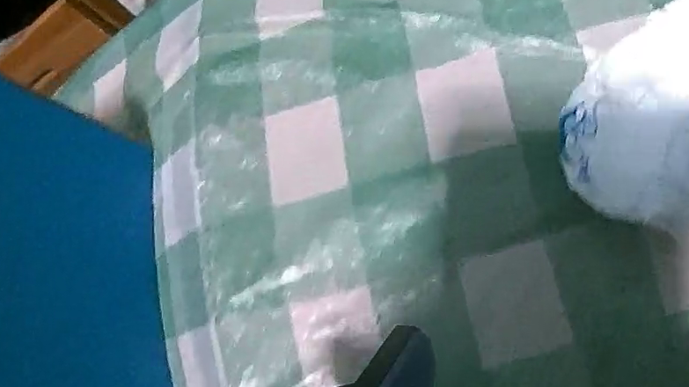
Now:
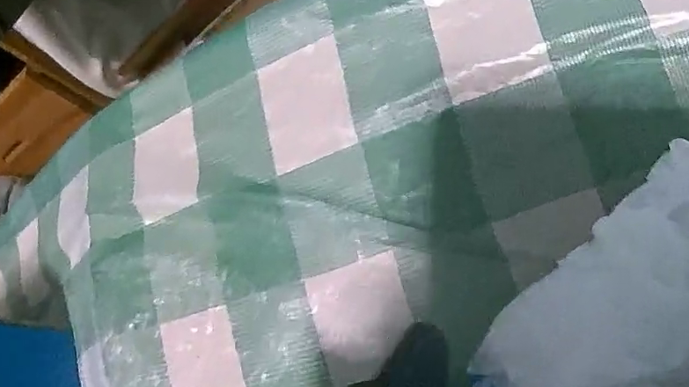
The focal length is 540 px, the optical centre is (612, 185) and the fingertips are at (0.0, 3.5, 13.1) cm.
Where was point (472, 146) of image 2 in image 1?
out of view
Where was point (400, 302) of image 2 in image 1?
[497, 88]
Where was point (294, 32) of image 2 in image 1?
out of view
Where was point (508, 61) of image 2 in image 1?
out of view
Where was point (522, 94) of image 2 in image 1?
out of view
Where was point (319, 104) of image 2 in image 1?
out of view
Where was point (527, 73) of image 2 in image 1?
out of view
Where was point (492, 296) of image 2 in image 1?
[571, 79]
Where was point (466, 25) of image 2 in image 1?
out of view
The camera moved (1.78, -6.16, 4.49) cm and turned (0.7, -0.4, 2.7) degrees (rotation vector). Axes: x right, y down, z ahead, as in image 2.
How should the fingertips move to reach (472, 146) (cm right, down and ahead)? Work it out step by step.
Match in image 1: out of view, so can't triangulate
Depth by eye ≈ 14.4 cm
Right of the camera = (x − centre x) × depth ÷ focal length = (472 − 612) × 14.4 ÷ 540 = -3.7 cm
Down from the camera = (y − centre y) × depth ÷ focal length = (146 − 185) × 14.4 ÷ 540 = -1.0 cm
Offset = (right, down, depth) − fingertips = (-3.7, -1.0, 14.4) − (0.0, 3.5, 13.1) = (-3.7, -4.5, 1.3) cm
Between the fingers? no
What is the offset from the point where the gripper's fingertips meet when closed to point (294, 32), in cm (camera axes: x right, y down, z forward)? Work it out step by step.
Match in image 1: out of view, so can't triangulate
Depth by eye ≈ 14.3 cm
Right of the camera ≈ -9.9 cm
Down from the camera ≈ -4.8 cm
Offset = (right, down, depth) − fingertips = (-9.9, -4.8, 14.3) − (0.0, 3.5, 13.1) = (-9.9, -8.3, 1.2) cm
Between the fingers? no
